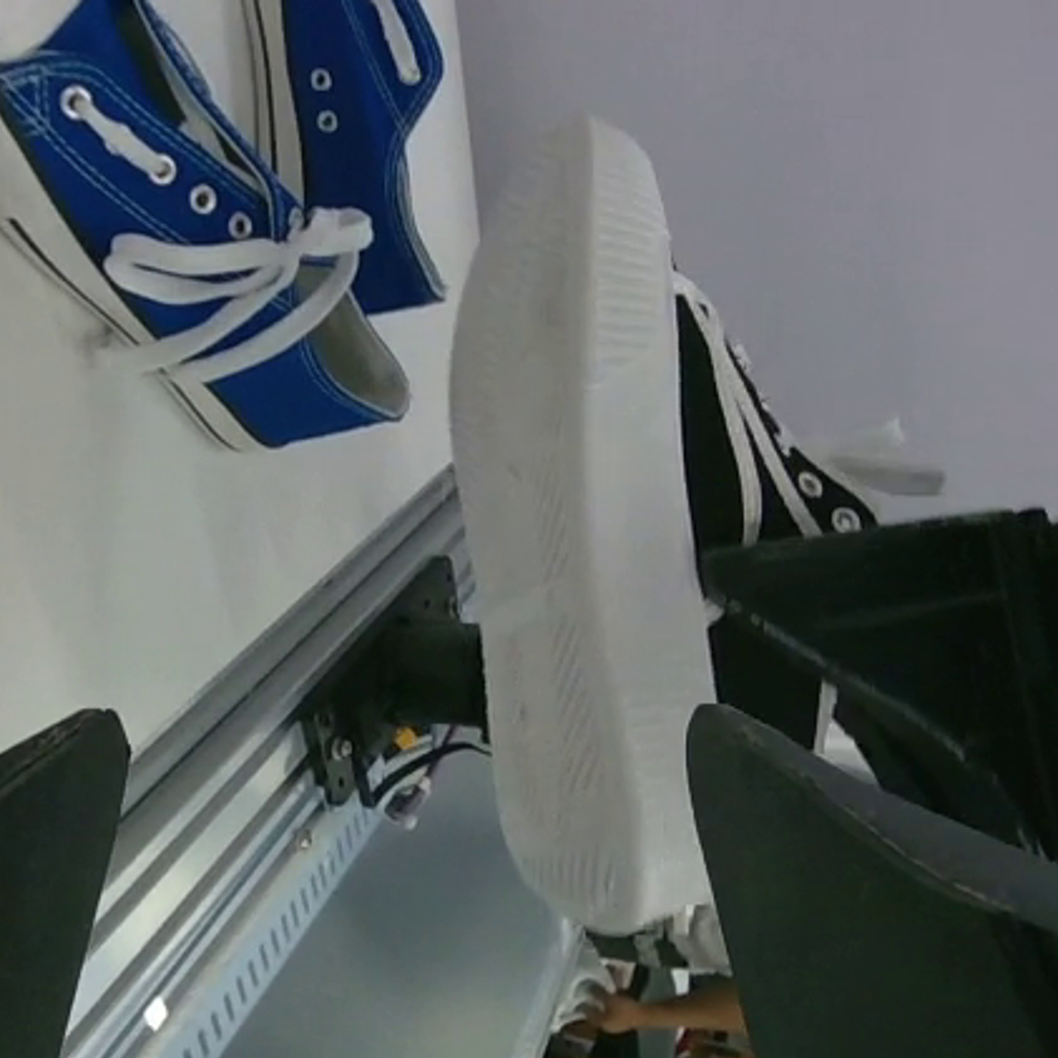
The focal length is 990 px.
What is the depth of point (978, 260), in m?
0.646
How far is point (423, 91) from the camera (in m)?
0.432
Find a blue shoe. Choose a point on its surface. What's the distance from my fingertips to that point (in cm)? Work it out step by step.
Where the fingertips would meet: at (401, 731), depth ≈ 14.9 cm
Blue shoe: at (71, 111), depth ≈ 29.7 cm
Forward = object depth - fingertip depth = 29.7 - 14.9 = 14.8 cm
Right of the fingertips ≈ -10.0 cm
Down from the fingertips ≈ -17.0 cm
Distance = √(forward² + right² + down²) = √(14.8² + (-10.0)² + (-17.0)²) = 24.7 cm
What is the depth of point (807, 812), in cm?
10.3
